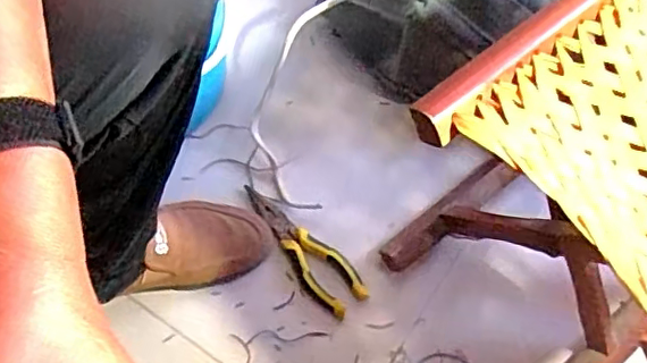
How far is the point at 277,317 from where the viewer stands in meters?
0.698

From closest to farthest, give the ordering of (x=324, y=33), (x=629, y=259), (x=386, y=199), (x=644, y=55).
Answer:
(x=629, y=259), (x=644, y=55), (x=386, y=199), (x=324, y=33)

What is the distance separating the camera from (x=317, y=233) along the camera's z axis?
2.438ft

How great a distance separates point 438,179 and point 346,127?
13.7cm

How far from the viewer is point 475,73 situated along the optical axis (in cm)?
47.7

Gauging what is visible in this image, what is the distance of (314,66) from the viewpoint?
0.879 m

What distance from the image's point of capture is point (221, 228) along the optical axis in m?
0.708

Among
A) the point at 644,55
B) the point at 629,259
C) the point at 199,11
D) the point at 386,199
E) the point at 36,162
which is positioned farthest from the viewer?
the point at 386,199

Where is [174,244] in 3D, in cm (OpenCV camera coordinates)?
(-15.8, 6.7, 68.1)

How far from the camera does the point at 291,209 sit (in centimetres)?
74.3

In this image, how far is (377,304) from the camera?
70.5 centimetres

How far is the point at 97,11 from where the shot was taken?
359mm

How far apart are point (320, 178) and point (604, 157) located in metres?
0.373

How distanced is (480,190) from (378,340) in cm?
20.5

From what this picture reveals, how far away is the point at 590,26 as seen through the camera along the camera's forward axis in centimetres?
50.1

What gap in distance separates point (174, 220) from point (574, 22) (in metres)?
0.442

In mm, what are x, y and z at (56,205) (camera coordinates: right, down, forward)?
(-103, 9, 249)

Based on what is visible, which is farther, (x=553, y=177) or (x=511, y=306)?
(x=511, y=306)

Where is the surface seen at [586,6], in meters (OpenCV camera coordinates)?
(0.208, -0.139, 0.509)

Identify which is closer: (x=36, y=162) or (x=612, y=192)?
(x=36, y=162)

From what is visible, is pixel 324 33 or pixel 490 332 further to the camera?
pixel 324 33

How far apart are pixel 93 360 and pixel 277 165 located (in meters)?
0.562
